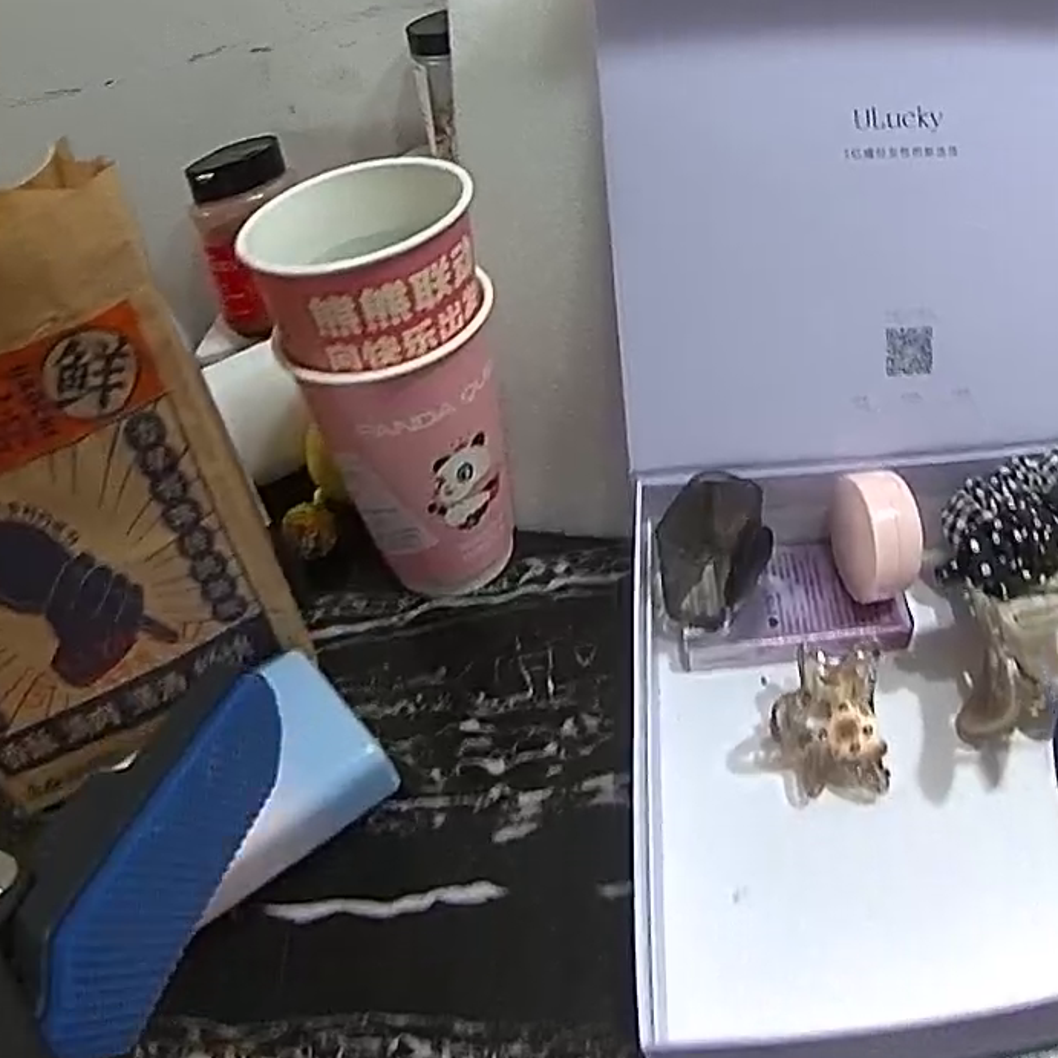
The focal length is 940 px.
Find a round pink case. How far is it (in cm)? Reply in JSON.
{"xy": [875, 539], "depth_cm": 33.5}
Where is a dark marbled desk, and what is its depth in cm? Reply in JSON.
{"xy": [435, 976], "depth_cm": 27.2}
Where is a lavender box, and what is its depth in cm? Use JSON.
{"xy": [971, 1022], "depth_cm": 20.4}
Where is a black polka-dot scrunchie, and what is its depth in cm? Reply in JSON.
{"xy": [1048, 493], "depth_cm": 32.7}
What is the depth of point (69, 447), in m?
0.267
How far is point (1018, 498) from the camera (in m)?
0.344
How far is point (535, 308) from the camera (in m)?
0.380
